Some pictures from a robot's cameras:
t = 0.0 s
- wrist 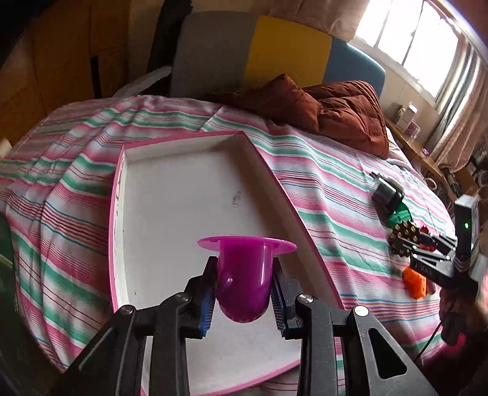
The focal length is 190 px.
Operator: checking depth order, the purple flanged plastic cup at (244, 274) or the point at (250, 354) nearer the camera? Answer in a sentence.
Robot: Between the purple flanged plastic cup at (244, 274) and the point at (250, 354), the one closer to the camera is the purple flanged plastic cup at (244, 274).
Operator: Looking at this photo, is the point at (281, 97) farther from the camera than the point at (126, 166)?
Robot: Yes
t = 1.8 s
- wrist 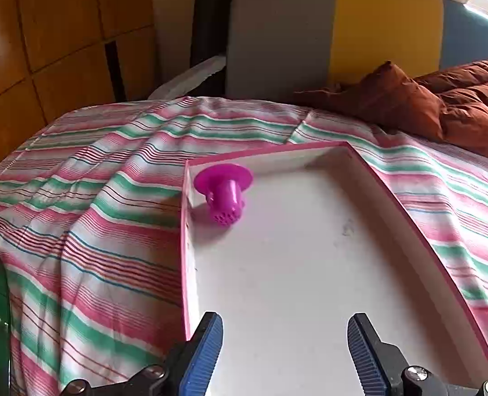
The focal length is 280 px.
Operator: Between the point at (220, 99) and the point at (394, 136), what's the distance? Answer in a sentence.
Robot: The estimated distance from the point at (394, 136) to the point at (220, 99) is 331 millimetres.
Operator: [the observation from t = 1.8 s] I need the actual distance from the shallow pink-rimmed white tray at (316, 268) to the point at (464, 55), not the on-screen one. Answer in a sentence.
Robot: The vector from the shallow pink-rimmed white tray at (316, 268) to the point at (464, 55) has a length of 990 millimetres.
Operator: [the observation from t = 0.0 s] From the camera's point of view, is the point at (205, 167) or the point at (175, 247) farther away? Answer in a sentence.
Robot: Of the point at (175, 247) and the point at (205, 167), the camera is farther from the point at (205, 167).
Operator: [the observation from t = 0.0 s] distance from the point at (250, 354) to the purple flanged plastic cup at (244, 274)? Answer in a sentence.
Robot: The vector from the point at (250, 354) to the purple flanged plastic cup at (244, 274) has a length of 106 millimetres.
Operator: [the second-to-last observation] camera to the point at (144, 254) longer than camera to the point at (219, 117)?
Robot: No
